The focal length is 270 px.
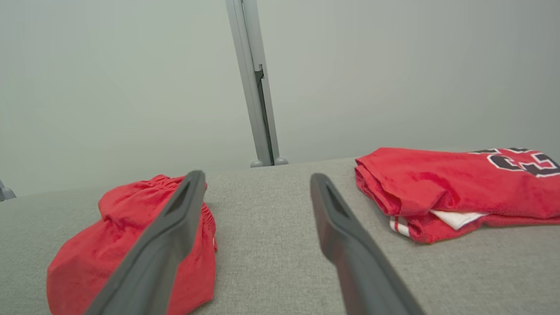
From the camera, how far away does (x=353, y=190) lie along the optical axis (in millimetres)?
359

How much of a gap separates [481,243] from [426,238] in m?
0.05

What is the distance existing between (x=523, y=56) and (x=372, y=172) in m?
0.56

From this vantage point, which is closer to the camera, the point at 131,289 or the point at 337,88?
the point at 131,289

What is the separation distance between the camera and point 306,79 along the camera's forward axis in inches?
26.35

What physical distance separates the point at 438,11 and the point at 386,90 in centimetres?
18.6

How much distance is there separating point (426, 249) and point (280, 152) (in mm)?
533

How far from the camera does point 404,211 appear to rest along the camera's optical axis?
0.865 feet

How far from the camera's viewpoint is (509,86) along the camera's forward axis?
641 millimetres

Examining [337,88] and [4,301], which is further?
[337,88]

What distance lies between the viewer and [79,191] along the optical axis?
1.628 feet

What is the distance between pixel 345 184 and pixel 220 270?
0.20 metres

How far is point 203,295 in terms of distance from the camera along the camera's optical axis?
0.722 feet

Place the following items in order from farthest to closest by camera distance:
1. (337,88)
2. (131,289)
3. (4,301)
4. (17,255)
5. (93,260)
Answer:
(337,88) > (17,255) > (4,301) > (93,260) > (131,289)

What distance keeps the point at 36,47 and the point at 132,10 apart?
12.50 inches

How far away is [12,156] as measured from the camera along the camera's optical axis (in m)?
0.83

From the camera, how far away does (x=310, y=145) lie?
746 millimetres

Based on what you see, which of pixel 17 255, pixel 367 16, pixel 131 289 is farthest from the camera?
pixel 367 16

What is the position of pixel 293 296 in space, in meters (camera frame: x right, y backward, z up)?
(0.011, -0.226, -0.118)

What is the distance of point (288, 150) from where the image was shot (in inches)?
29.83

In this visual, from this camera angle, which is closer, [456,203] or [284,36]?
[456,203]

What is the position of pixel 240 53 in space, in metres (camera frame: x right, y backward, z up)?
(-0.096, -0.653, 0.254)

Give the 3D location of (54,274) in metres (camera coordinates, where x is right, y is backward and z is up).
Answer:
(-0.182, -0.197, -0.095)
